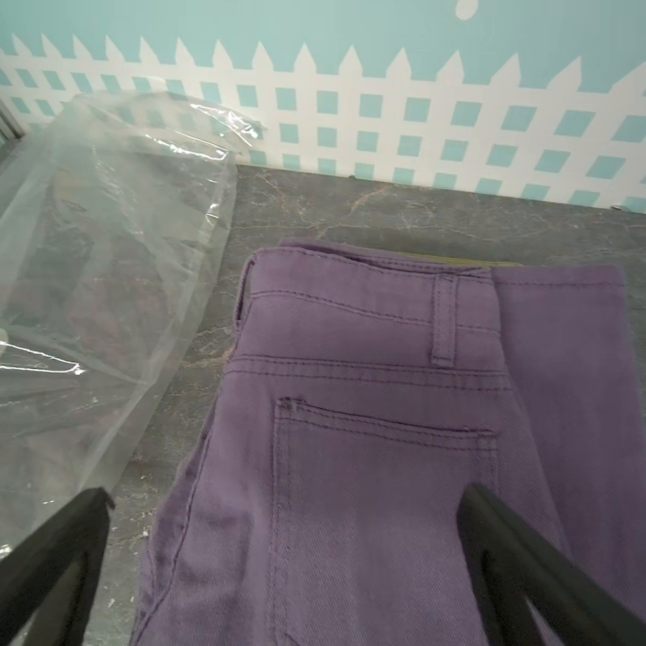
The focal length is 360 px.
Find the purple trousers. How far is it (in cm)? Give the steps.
Pixel: (414, 378)
Endpoints: (199, 443), (645, 443)
Size in the image = 645 − 199 = 446 px
Physical size ≈ 24.7 cm
Distance = focal length × physical size / size in the image = 360 × 24.7 / 446 = 19.9 cm
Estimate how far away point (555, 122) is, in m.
0.445
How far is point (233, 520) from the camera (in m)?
0.201
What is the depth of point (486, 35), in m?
0.399
